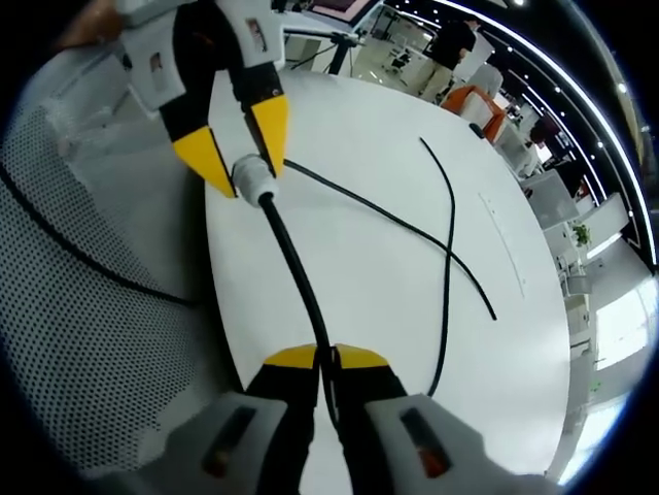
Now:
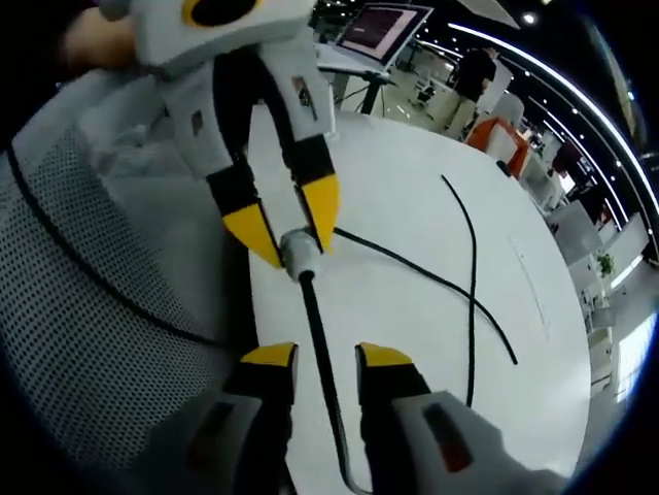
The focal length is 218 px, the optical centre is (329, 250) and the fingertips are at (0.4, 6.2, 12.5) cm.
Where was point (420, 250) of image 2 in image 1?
[393, 197]
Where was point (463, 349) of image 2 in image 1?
[437, 302]
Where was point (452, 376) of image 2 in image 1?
[426, 330]
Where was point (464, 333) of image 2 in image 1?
[439, 285]
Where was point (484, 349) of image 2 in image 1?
[460, 302]
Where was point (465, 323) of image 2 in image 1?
[440, 275]
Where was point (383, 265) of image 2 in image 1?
[350, 209]
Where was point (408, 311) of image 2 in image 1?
[378, 258]
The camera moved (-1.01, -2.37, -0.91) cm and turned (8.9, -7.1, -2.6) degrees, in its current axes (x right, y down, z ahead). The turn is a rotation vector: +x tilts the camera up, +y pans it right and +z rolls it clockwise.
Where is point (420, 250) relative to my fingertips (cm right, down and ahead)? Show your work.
Match in image 1: (393, 197)
Lens distortion: too large to triangulate
Depth by eye ≈ 30.0 cm
Right of the camera ≈ 13.3 cm
Down from the camera ≈ 0.0 cm
From the fingertips = (right, down, depth) - fingertips = (13.3, 0.0, 30.0) - (0.4, 6.2, 12.5) = (12.9, -6.2, 17.5) cm
Would closing now pinch that exact spot? no
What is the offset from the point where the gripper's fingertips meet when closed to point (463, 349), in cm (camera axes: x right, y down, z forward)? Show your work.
Match in image 1: (437, 302)
Lens distortion: too large to triangulate
Depth by eye ≈ 22.7 cm
Right of the camera ≈ 17.8 cm
Down from the camera ≈ 13.1 cm
From the fingertips = (right, down, depth) - fingertips = (17.8, 13.1, 22.7) - (0.4, 6.2, 12.5) = (17.4, 6.9, 10.2) cm
Would closing now pinch that exact spot? no
